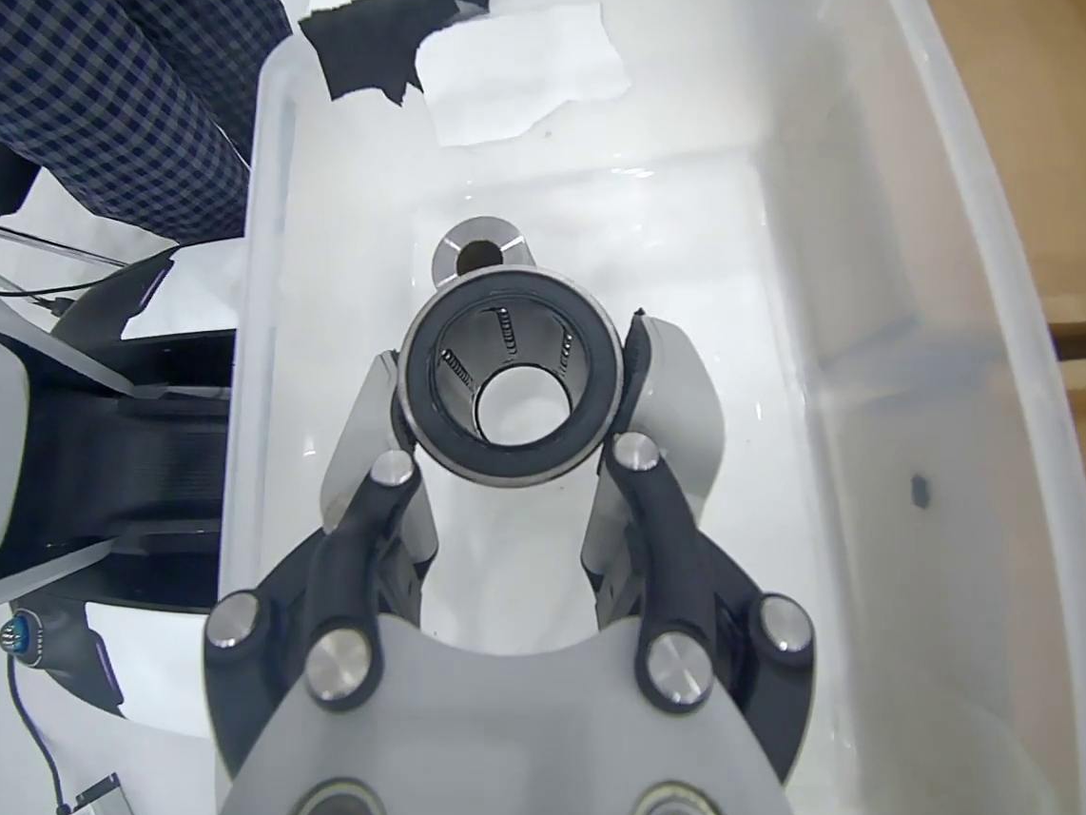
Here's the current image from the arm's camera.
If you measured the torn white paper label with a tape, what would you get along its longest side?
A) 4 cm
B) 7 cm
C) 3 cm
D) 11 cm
B)
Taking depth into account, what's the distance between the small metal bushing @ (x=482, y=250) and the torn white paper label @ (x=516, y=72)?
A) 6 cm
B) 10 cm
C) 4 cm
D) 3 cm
A)
